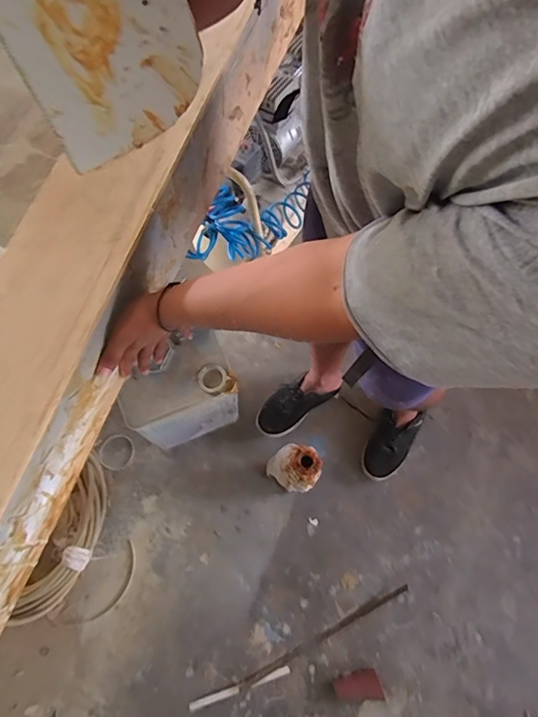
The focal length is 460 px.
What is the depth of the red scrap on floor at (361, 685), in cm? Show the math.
Endpoints: (332, 686), (381, 684)
Real size ≈ 11.0 cm
Size in the image = √((381 − 332)² + (686 − 684)²) = 49 px
Depth = focal length × real size / size in the image = 460 × 11.0 / 49 = 103.3 cm
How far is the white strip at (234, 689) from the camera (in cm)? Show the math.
Endpoints: (188, 708), (290, 668)
Real size ≈ 24.8 cm
Size in the image = √((290 − 188)² + (708 − 668)²) = 110 px
Depth = focal length × real size / size in the image = 460 × 24.8 / 110 = 103.7 cm
